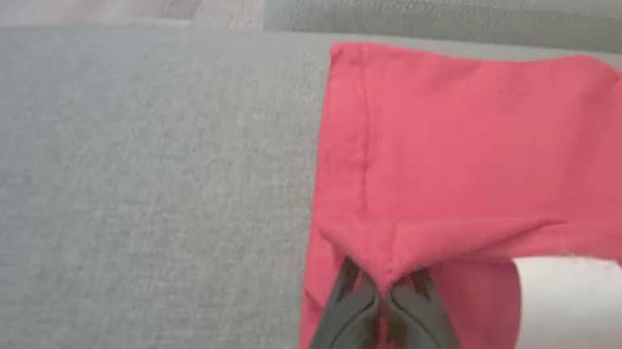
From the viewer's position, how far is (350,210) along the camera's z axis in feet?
0.454

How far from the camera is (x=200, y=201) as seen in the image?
0.483 ft

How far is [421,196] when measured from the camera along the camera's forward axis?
0.471ft

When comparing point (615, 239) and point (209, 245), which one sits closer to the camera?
point (615, 239)

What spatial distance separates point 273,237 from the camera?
0.133 meters

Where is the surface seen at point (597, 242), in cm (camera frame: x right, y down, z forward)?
(7.9, 1.9, 9.6)

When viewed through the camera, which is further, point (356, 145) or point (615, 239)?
point (356, 145)

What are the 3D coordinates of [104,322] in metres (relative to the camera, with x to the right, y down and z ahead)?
(-0.057, 0.041, 0.117)

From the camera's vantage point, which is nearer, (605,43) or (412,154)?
(412,154)

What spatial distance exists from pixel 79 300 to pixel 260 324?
0.174 feet

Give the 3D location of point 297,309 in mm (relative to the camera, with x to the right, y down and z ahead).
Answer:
(-4, 39, 114)

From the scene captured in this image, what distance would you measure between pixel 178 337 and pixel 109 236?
0.046m

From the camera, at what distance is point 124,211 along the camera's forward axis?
0.146 meters

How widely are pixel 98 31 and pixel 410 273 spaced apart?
25.6 cm

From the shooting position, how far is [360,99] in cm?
18.4

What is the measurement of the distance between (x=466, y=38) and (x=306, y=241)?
354 mm

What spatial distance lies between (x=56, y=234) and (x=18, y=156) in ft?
0.168

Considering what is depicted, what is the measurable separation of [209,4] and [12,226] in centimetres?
112.1

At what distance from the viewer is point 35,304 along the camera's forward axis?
12.3 centimetres

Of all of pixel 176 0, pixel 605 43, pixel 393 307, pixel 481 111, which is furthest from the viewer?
pixel 176 0

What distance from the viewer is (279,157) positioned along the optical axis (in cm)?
16.3

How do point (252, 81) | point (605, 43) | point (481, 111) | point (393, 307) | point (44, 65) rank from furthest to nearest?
point (605, 43) > point (44, 65) > point (252, 81) > point (481, 111) > point (393, 307)

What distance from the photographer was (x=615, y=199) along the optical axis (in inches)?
5.35
